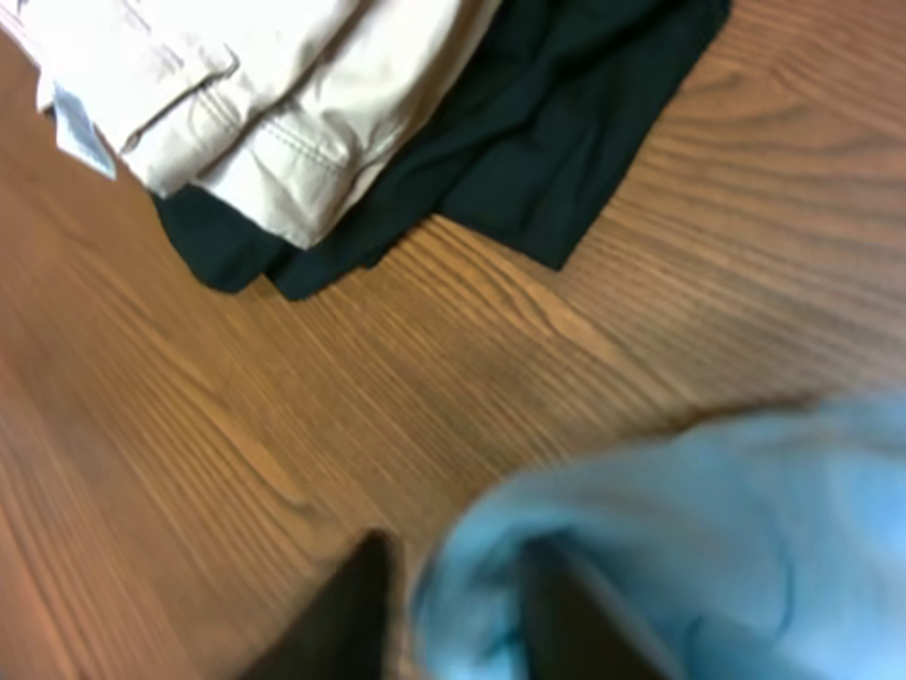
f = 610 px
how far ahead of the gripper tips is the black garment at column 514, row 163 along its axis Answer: 8.2 in
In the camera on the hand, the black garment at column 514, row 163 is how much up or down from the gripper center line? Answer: Up by 1.1 in
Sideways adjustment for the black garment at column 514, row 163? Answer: Right by 1.0 in
